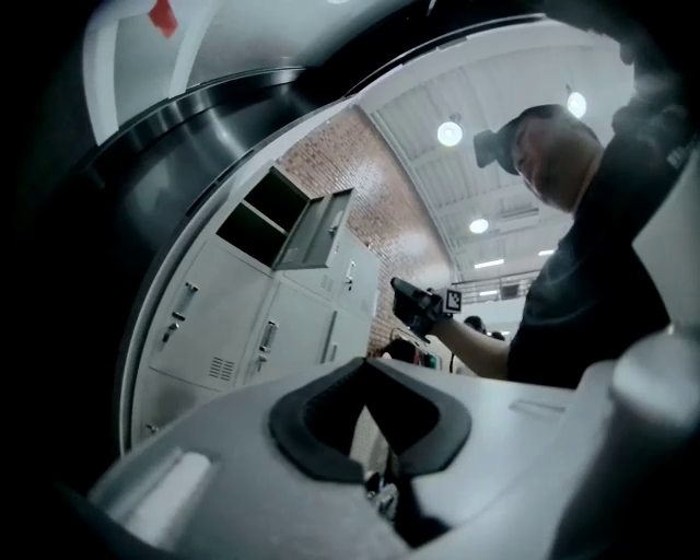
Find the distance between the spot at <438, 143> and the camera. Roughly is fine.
approximately 3.2 m
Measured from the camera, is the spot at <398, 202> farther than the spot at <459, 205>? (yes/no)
no
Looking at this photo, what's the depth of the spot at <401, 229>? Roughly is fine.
approximately 2.7 m
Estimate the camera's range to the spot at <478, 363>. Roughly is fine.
approximately 0.3 m
